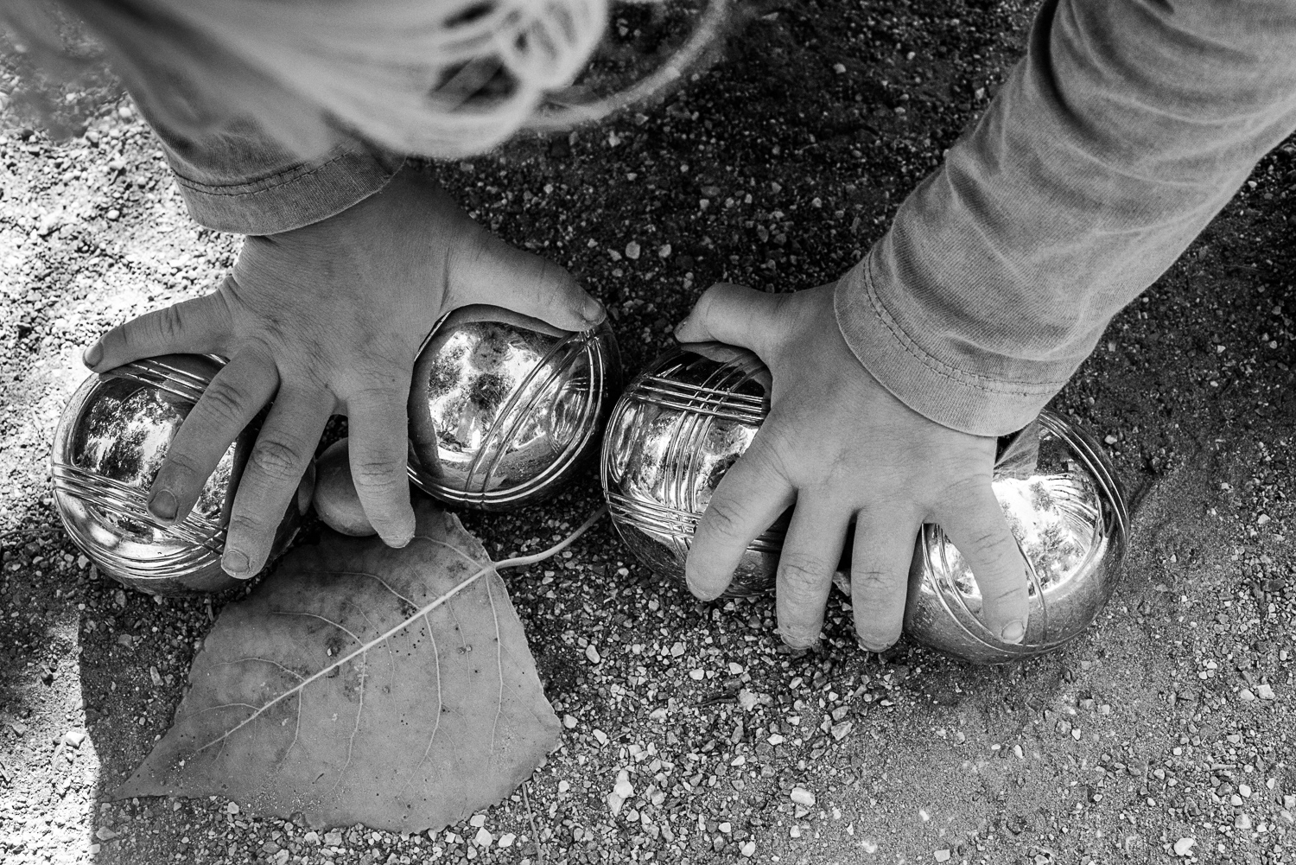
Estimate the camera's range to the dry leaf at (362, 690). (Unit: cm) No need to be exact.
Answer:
approximately 52 centimetres
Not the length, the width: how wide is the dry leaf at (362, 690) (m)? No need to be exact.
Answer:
approximately 0.10 metres
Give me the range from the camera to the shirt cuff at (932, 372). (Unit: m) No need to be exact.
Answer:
approximately 0.46 metres
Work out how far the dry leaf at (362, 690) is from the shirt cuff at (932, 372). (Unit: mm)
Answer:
approximately 210 millimetres
